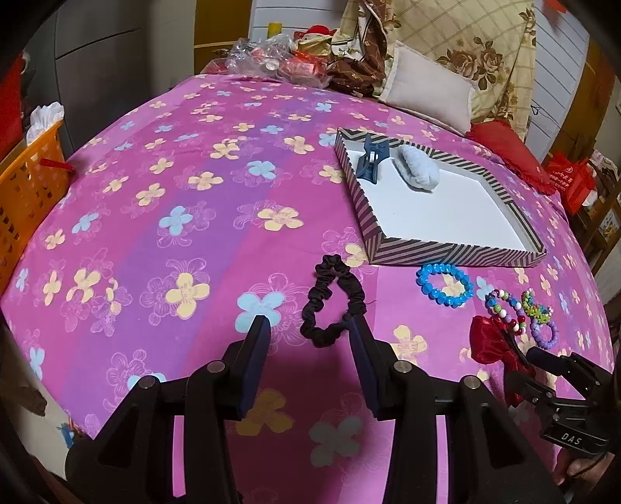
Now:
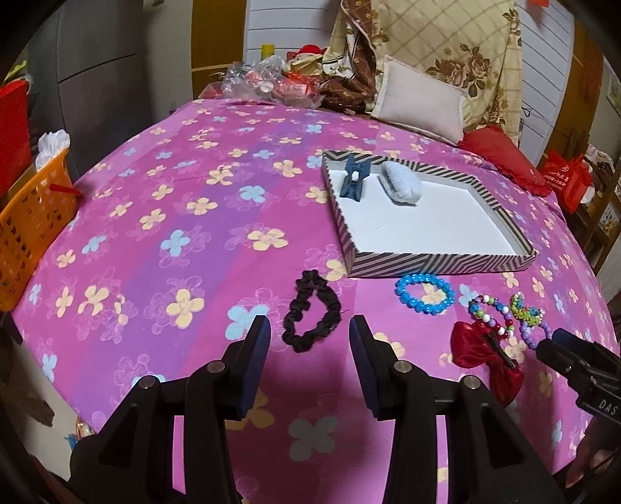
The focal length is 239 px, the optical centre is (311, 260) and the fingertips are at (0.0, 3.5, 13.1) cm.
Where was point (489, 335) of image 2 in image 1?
[506, 331]
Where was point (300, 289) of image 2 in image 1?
[320, 275]
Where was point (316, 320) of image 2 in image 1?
[337, 311]
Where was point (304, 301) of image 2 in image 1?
[325, 289]
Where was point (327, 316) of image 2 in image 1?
[353, 307]
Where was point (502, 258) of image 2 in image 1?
[517, 253]
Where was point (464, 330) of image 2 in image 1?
[483, 325]
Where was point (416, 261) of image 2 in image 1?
[440, 250]
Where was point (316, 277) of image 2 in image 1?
[339, 262]
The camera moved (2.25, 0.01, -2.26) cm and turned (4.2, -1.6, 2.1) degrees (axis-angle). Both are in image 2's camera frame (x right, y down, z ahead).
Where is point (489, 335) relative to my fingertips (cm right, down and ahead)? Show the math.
In image 1: (506, 331)
Lens distortion: too large to triangulate
Depth ≈ 18.5 cm
Right of the camera ≈ 18.2 cm
Down from the camera ≈ 7.7 cm
Offset = (right, down, depth) − fingertips = (18.2, 7.7, 18.5) − (0.0, 3.5, 13.1) = (18.2, 4.2, 5.4) cm
Would closing now pinch that exact spot? no
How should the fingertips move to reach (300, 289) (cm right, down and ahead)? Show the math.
In image 1: (320, 275)
Lens distortion: small
With the camera's turn undone = (320, 275) rotated by (-4.2, 1.6, -2.1) degrees = (328, 292)
Parallax in x = 328 − 300 = 28 px
Pixels from centre = 328 − 311 = 17 px
Depth = (focal length × move right − pixels from centre × move ahead) / parallax = (239 × 2.25 − 17 × (-2.26)) / 28 = (537.75 − (-38.42)) / 28 = 576.17 / 28 = 20.6 cm
Right of the camera = (x − centre x) × depth / focal length = (300 − 311) × 20.6 / 239 = -0.9 cm
Down from the camera = (y − centre y) × depth / focal length = (289 − 260) × 20.6 / 239 = 2.5 cm
Offset = (right, down, depth) − fingertips = (-0.9, 2.5, 20.6) − (0.0, 3.5, 13.1) = (-0.9, -1.0, 7.5) cm
Would closing now pinch that exact spot? no
